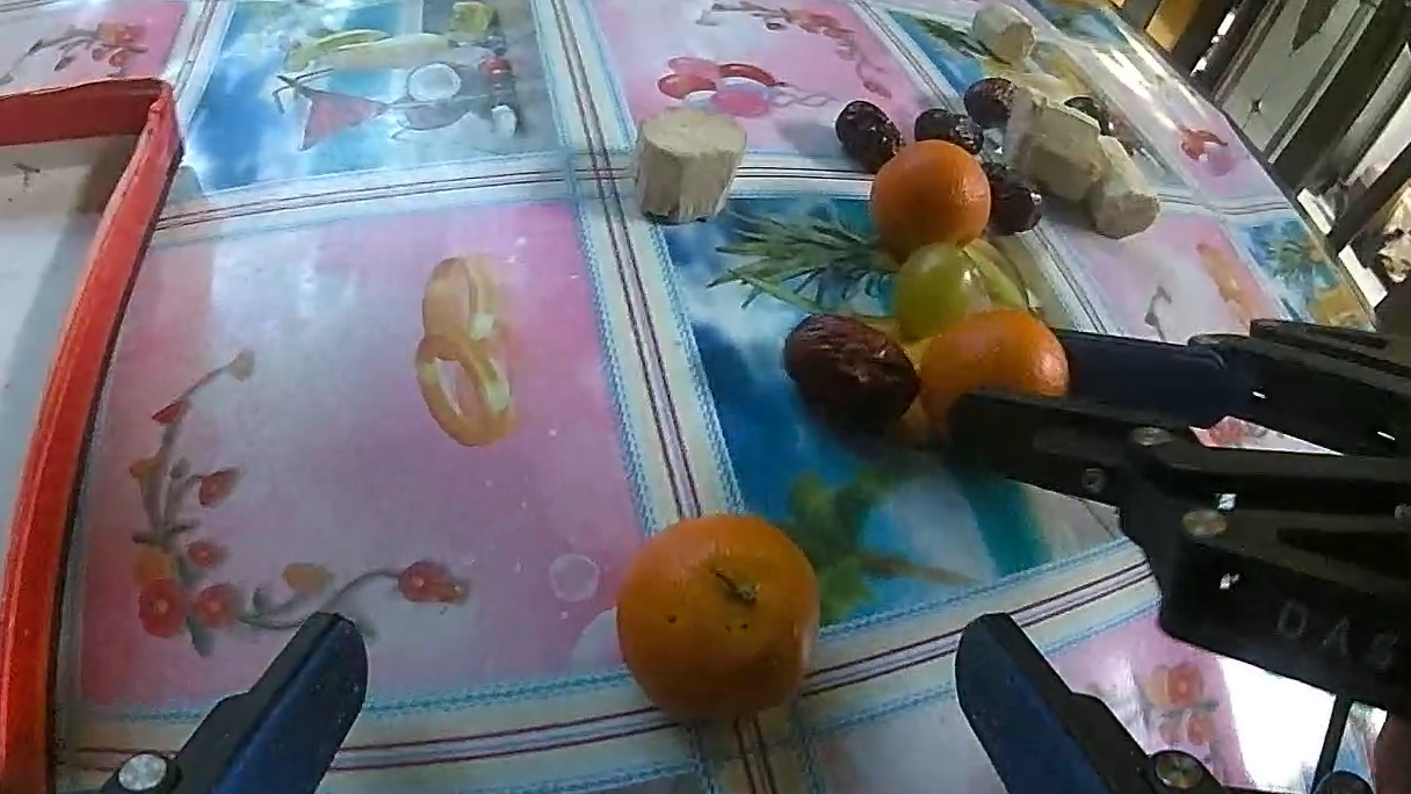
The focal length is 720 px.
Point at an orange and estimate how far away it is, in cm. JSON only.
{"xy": [718, 598], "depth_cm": 10.0}
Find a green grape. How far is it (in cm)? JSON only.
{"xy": [938, 283], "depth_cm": 16.0}
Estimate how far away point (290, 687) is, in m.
0.082
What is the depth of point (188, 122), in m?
0.177
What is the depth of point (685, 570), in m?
0.103
